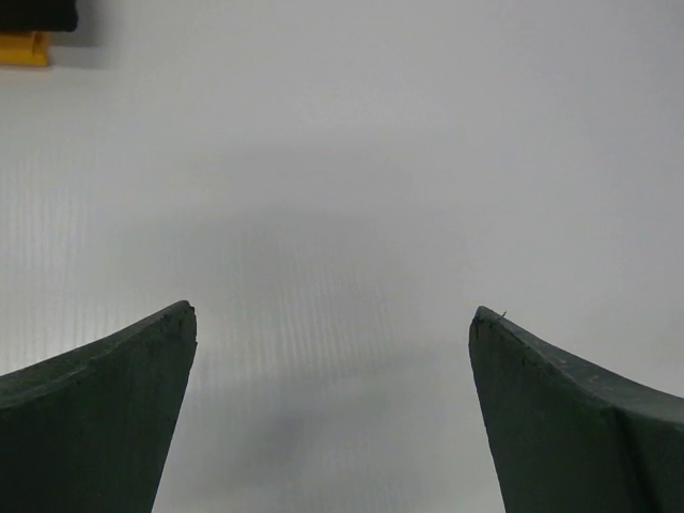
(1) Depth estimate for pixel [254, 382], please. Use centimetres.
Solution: 25.0 centimetres
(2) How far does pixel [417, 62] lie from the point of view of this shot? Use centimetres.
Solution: 34.2 centimetres
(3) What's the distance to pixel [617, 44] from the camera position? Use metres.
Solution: 0.414 metres
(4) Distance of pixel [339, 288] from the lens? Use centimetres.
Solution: 27.8 centimetres
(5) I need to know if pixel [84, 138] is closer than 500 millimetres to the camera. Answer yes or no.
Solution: yes
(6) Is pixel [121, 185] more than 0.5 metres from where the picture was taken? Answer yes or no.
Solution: no
